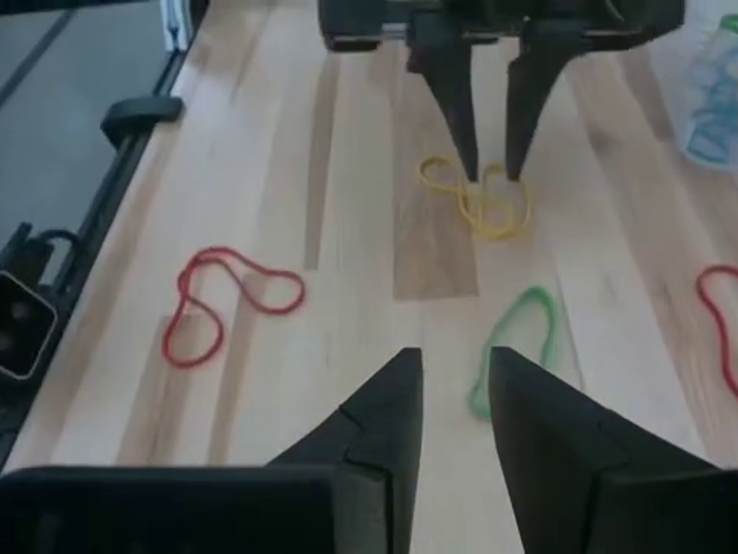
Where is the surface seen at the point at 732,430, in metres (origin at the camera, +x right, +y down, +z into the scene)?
(0.160, 0.067, 0.205)

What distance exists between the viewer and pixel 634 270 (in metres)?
0.261

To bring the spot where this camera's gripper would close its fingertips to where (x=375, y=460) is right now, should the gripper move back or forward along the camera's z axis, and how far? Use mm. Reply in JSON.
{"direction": "back", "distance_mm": 48}

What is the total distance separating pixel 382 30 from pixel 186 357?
0.193m

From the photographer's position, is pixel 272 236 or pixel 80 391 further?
pixel 272 236

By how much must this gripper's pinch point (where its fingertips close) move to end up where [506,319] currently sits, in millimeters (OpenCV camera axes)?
(52, 3, 147)

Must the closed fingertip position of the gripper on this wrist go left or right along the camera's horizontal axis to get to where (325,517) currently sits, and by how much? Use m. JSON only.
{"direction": "left", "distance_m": 0.023}

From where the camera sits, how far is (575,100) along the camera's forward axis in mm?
353

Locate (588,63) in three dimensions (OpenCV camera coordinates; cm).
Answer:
(17.2, -16.7, 37.9)

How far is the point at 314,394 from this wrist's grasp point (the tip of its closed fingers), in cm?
15.1

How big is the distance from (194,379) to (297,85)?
0.257 metres

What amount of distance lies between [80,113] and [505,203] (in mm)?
2080

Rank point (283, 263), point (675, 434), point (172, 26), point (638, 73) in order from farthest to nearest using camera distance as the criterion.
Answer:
point (172, 26) > point (638, 73) > point (283, 263) > point (675, 434)

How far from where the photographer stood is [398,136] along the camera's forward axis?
1.166 feet

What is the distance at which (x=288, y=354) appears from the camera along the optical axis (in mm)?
262

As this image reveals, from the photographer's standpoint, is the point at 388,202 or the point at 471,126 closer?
the point at 471,126

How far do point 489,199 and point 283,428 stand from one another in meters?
0.179

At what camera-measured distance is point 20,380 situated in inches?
10.18

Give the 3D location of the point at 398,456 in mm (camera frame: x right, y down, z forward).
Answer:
(4, 23, 64)

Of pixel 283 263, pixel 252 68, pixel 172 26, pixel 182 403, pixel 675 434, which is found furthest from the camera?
pixel 172 26

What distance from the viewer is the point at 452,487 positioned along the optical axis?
0.211 metres

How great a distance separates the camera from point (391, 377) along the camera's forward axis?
88 millimetres

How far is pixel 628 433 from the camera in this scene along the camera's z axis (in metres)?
0.065

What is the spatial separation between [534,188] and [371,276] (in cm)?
11.8

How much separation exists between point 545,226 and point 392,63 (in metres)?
0.210

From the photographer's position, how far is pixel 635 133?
12.79 inches
